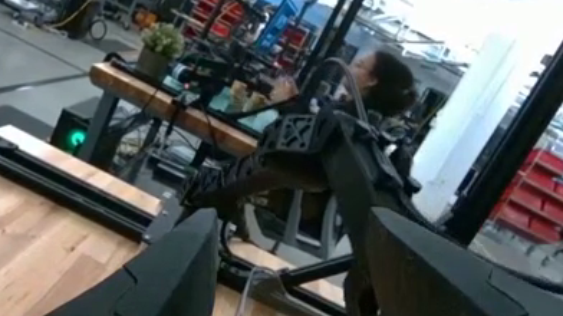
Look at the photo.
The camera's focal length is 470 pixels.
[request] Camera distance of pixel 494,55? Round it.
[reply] 185 inches
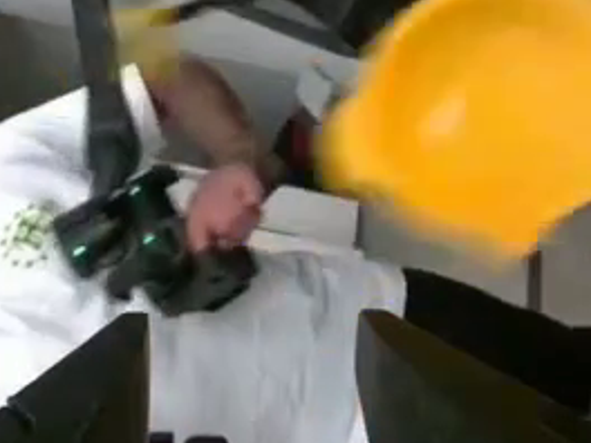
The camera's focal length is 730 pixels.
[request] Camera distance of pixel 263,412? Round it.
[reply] 30 inches
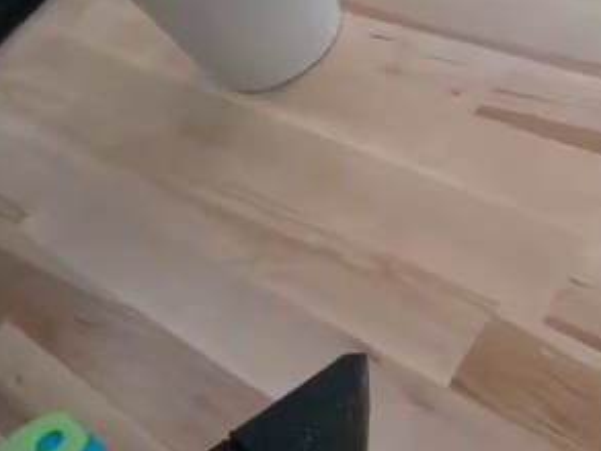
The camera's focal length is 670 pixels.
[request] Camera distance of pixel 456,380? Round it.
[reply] 11 inches
